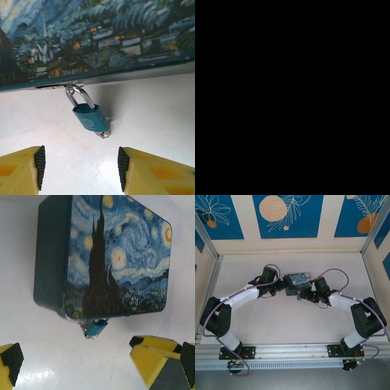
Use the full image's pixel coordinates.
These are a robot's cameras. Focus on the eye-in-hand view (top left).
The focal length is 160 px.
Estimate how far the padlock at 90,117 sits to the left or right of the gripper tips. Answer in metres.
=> 0.007 m to the right
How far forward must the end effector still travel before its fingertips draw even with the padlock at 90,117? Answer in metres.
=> approximately 0.038 m
